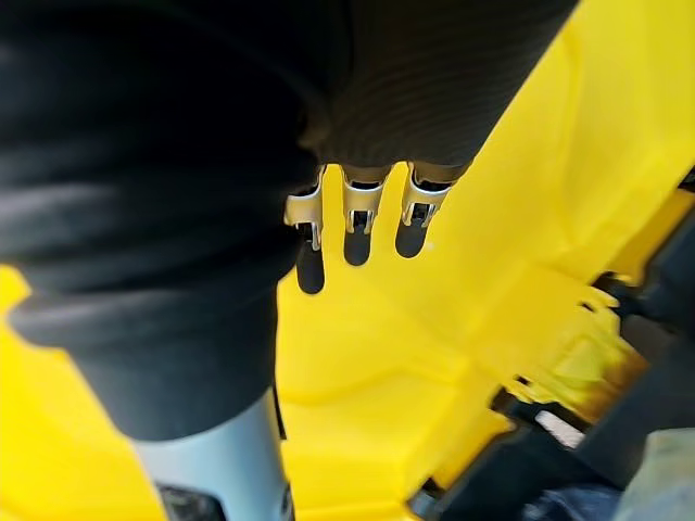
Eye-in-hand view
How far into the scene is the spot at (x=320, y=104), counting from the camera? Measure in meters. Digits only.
0.061
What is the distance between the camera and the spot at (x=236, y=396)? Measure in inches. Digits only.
2.8
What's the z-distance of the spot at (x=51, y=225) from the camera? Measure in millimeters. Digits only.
48
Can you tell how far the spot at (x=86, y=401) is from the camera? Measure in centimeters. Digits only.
21.5
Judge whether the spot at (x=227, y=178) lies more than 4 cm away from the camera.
Yes
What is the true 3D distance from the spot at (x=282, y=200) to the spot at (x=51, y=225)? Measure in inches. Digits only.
1.4
